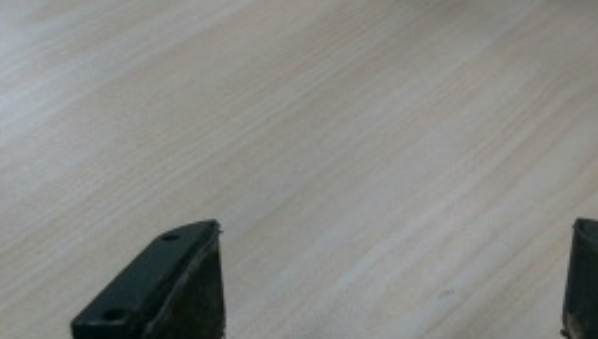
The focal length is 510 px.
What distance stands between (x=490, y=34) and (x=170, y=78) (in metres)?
0.12

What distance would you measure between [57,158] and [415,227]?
0.361ft

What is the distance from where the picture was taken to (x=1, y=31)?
0.21 m

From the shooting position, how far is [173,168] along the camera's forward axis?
0.516ft

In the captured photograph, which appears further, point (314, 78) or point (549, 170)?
point (314, 78)

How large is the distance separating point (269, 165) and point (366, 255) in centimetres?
4.2

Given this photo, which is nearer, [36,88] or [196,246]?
[196,246]

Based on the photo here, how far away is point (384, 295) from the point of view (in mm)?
125

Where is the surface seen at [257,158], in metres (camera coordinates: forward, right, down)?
(0.157, -0.012, -0.003)

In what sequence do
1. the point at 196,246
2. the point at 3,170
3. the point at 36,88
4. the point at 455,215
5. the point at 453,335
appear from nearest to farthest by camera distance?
the point at 196,246 < the point at 453,335 < the point at 455,215 < the point at 3,170 < the point at 36,88

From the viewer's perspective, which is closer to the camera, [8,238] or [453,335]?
[453,335]

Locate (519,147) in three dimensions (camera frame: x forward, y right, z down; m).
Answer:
(0.151, 0.067, -0.007)

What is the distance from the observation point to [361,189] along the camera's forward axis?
0.15 meters

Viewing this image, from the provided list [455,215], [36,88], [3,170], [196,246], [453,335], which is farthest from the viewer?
[36,88]

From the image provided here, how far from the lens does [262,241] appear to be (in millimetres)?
139

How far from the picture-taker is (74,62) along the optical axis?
193 millimetres

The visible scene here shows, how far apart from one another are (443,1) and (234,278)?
137 mm

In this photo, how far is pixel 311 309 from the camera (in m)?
0.12

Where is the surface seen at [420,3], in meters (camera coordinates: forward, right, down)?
(0.199, 0.047, -0.064)

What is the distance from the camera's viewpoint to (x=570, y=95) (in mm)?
162

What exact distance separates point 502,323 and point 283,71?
10.9cm

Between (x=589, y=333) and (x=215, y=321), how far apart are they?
0.07 meters

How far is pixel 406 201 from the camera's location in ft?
0.47
